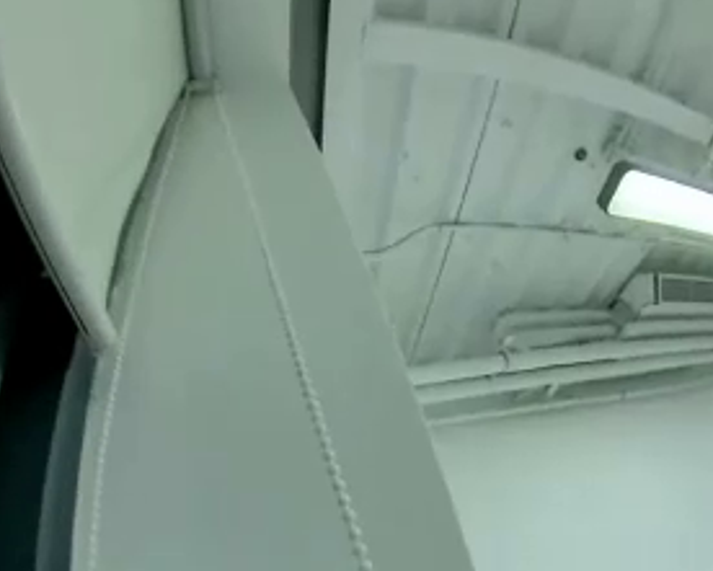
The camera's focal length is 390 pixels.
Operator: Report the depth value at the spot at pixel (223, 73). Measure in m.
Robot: 0.82m
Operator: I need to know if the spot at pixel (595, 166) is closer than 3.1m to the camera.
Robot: yes
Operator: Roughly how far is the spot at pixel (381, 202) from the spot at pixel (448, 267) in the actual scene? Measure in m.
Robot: 0.48m
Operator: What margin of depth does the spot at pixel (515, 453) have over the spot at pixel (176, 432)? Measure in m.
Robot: 1.65m
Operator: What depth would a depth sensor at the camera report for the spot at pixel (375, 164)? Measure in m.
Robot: 1.42m
